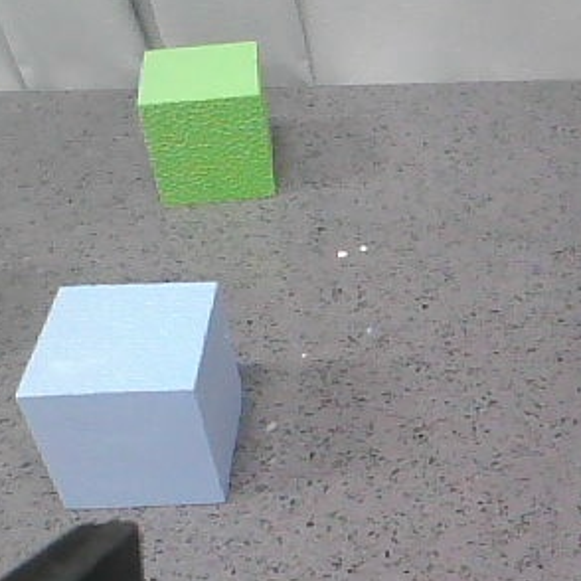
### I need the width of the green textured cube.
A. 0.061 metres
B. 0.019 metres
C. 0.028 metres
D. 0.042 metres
A. 0.061 metres

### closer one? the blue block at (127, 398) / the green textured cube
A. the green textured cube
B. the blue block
B. the blue block

